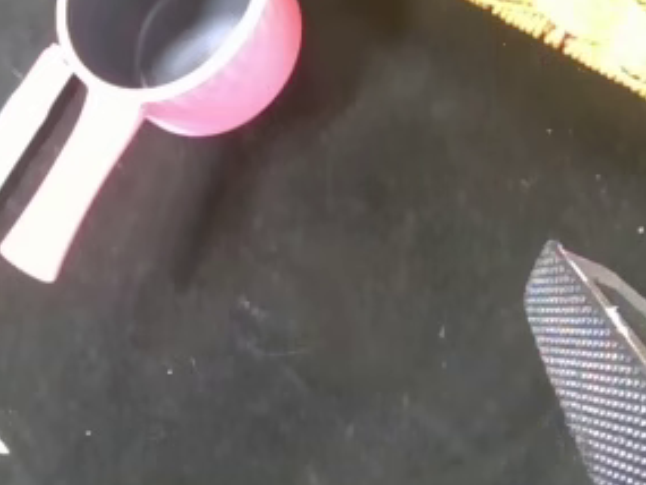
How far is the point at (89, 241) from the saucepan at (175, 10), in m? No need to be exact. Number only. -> 0.11
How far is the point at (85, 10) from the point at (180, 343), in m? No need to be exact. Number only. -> 0.14
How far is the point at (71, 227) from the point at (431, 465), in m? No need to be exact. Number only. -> 0.16
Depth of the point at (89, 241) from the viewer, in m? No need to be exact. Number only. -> 0.32
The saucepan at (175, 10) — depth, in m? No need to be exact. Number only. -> 0.33
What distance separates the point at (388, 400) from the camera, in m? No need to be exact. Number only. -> 0.27
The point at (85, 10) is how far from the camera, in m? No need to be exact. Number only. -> 0.30
